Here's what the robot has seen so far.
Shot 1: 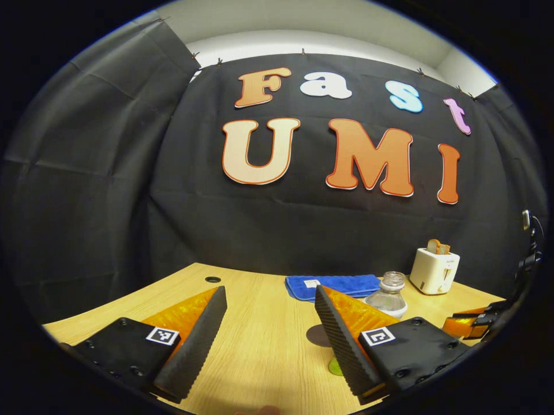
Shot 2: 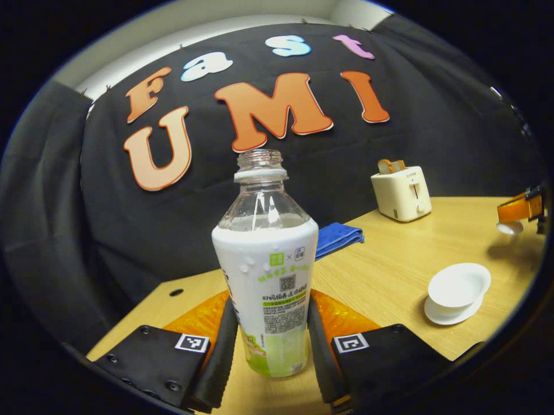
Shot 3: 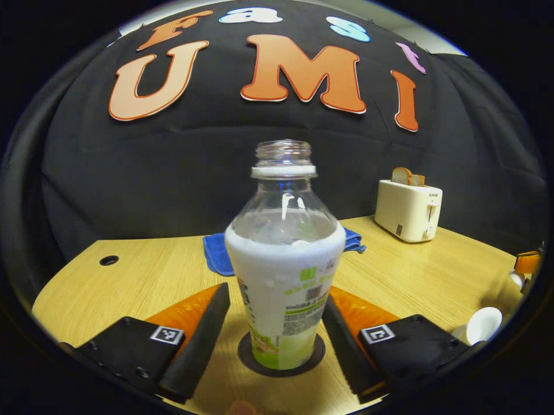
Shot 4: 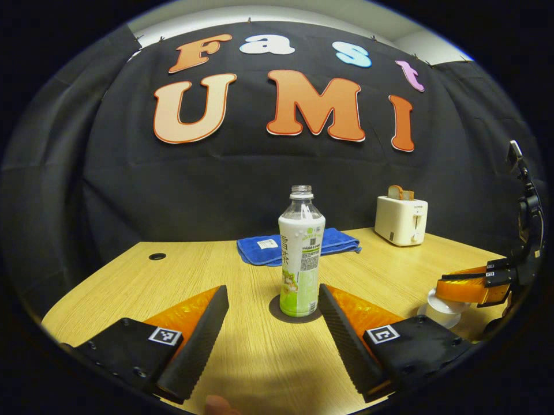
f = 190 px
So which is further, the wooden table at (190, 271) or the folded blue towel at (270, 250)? The folded blue towel.
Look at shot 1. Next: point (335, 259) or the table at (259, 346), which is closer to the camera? The table at (259, 346) is the nearer one.
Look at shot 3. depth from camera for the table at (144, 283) It's about 24 cm away.
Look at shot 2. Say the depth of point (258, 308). It's roughly 9 cm from the lens.
